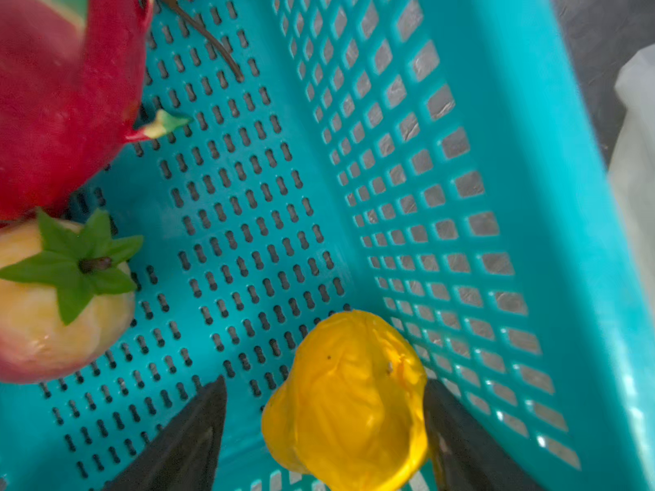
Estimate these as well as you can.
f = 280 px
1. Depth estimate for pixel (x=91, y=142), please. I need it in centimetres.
That's 9.9 centimetres.
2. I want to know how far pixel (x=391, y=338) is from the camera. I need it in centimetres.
10.9 centimetres from the camera.
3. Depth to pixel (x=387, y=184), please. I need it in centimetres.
Roughly 10.6 centimetres from the viewpoint.
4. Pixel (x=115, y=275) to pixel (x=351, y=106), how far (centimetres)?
roughly 12.0 centimetres
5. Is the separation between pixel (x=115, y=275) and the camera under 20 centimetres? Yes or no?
yes
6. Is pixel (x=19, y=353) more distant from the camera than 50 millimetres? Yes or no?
yes
